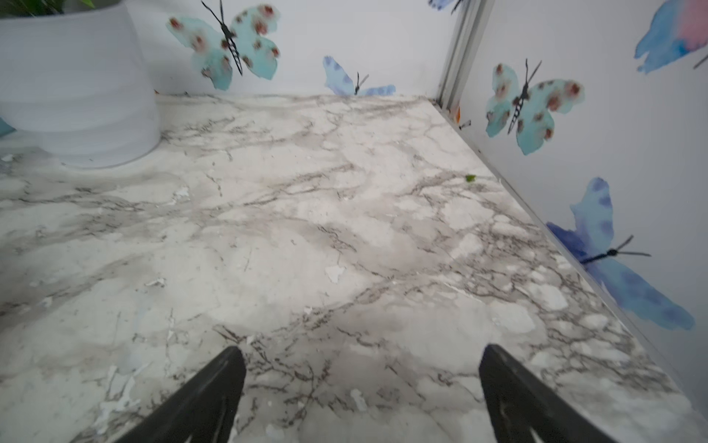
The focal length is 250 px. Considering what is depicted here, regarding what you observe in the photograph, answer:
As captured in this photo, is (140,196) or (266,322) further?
(140,196)

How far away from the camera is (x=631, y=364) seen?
0.566ft

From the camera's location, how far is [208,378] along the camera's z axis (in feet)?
0.256

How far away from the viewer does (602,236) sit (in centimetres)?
26.5

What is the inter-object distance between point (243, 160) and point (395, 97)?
11.23 inches

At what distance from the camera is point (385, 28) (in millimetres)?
400

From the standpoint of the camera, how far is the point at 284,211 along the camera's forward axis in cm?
23.4

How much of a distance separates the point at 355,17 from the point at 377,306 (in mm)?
403

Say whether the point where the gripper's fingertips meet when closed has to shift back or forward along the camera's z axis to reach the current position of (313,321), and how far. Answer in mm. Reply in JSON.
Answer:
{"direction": "forward", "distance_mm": 75}

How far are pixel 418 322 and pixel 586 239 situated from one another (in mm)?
245

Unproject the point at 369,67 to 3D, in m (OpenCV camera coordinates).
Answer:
(0.024, -0.248, 0.433)

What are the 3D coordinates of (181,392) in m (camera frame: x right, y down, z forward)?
(-0.050, 0.046, 0.072)

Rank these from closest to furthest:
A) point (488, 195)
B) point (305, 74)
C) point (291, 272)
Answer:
point (291, 272) → point (488, 195) → point (305, 74)

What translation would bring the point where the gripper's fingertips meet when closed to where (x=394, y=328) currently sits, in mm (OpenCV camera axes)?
(27, 20, 78)

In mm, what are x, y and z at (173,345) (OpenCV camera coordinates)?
(-112, 72, 152)

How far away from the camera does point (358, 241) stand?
0.220 m

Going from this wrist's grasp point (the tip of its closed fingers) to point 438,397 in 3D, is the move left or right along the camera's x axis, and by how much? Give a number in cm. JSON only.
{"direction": "right", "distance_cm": 4.9}

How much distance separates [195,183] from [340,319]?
19.4 cm

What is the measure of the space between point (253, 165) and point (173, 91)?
25.4 cm

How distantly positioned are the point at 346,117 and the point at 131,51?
238 millimetres

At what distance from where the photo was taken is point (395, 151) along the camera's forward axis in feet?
1.058

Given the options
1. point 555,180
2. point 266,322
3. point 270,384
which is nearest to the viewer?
point 270,384

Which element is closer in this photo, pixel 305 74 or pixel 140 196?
pixel 140 196

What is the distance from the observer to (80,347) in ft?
0.481

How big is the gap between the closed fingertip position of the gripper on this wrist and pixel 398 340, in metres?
0.082

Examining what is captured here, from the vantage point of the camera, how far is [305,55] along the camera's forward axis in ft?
1.314

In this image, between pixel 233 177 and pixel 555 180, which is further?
pixel 555 180
